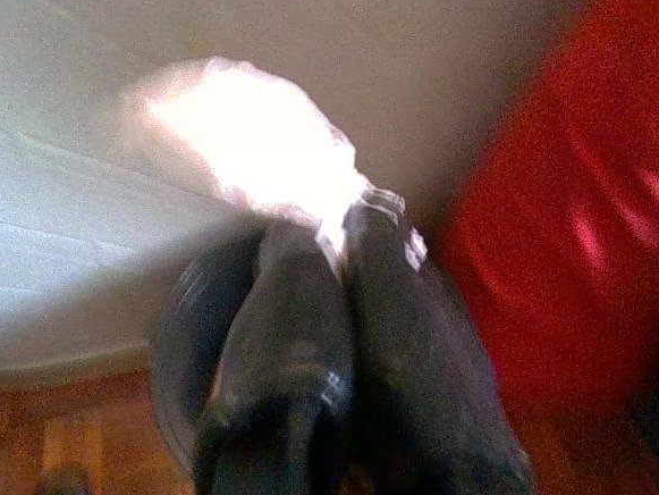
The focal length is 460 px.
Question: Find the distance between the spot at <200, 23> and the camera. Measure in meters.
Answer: 0.269 meters

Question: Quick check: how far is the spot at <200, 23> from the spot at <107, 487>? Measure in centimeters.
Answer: 63.3 centimeters

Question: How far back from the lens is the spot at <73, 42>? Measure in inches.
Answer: 10.3 inches

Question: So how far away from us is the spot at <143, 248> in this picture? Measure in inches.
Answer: 17.9 inches

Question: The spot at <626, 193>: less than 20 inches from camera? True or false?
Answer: True

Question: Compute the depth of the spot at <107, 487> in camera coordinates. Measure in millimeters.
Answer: 629 millimeters

